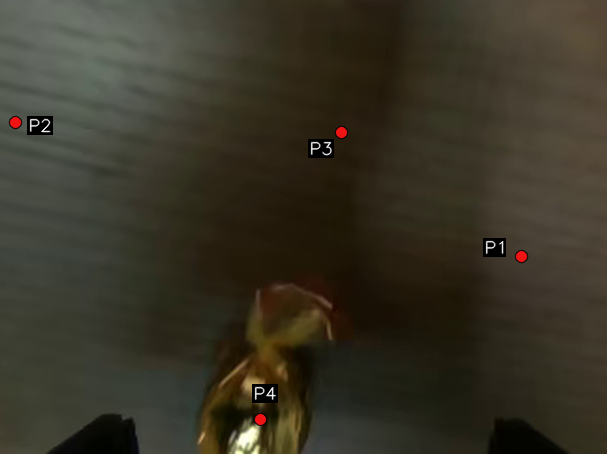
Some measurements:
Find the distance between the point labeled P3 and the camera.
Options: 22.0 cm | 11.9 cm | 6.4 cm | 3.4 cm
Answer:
11.9 cm
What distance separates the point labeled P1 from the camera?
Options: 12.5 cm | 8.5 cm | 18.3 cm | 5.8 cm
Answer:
12.5 cm
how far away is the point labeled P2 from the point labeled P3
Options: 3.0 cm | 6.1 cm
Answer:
6.1 cm
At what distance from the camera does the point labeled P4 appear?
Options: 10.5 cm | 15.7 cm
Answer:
10.5 cm
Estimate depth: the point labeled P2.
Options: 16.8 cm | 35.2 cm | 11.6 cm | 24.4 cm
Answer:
11.6 cm
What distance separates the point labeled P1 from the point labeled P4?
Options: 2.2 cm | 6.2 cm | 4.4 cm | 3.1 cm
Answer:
6.2 cm
